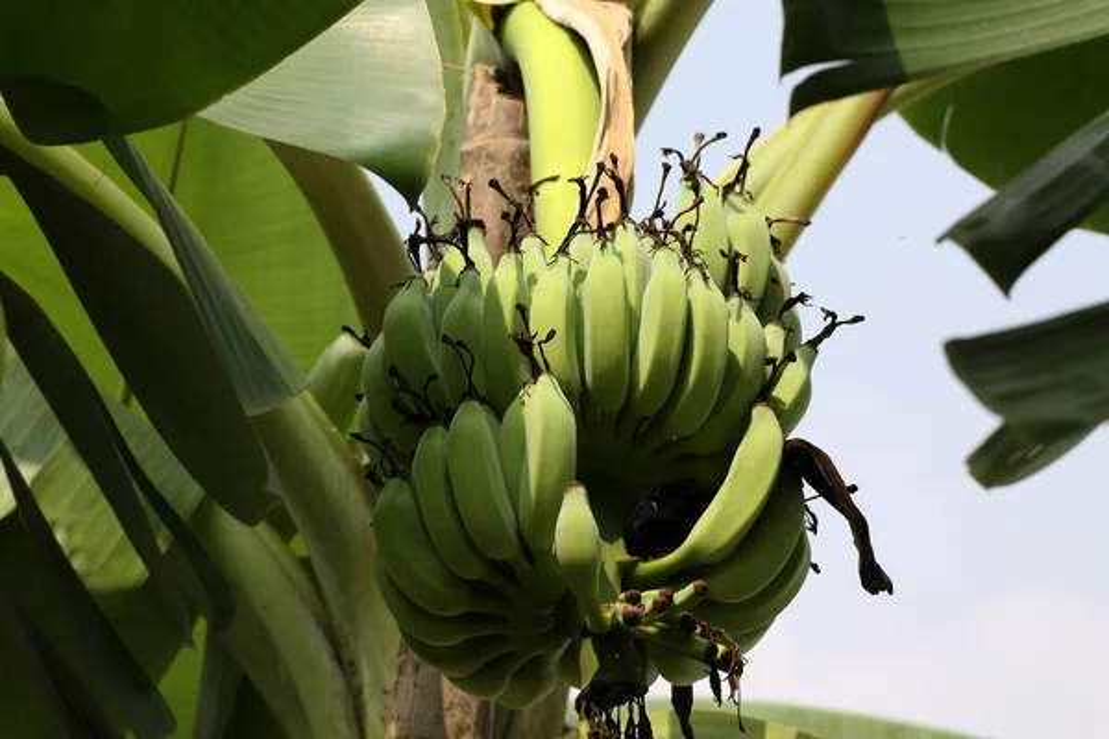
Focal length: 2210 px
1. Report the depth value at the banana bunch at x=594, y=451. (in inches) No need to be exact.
63 inches.
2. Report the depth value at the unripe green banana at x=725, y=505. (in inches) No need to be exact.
61 inches.
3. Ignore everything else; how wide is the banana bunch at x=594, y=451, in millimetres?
333 millimetres.
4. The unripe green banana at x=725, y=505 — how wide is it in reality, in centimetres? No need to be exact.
3 centimetres.
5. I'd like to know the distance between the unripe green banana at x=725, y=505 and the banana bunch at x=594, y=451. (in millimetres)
117 millimetres.
